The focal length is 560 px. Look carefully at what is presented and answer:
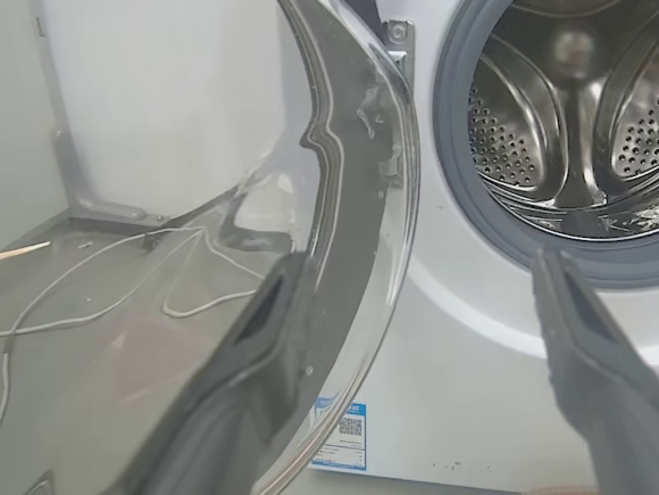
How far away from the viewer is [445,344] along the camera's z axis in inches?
22.28

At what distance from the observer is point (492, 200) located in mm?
503

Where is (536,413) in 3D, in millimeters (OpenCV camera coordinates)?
(222, 181, 578)

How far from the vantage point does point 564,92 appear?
0.78 metres

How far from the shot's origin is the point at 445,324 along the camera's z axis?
0.56 metres

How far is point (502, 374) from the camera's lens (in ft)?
1.85

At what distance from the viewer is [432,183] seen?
0.51 meters

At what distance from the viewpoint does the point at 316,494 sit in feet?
2.34

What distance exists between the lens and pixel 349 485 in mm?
720

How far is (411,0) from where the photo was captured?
44.4 centimetres

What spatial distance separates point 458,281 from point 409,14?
0.26 metres

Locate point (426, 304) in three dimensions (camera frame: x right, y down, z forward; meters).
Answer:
(0.096, 0.057, 0.552)

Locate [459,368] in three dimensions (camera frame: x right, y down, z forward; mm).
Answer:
(136, 127, 575)

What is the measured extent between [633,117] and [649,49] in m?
0.10
